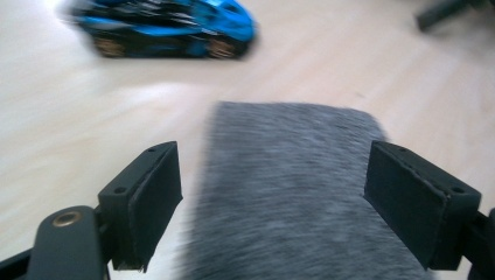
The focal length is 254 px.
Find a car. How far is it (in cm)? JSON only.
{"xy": [170, 30], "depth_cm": 21.0}
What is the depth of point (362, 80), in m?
0.221
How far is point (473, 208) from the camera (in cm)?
6.1
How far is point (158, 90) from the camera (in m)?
0.201
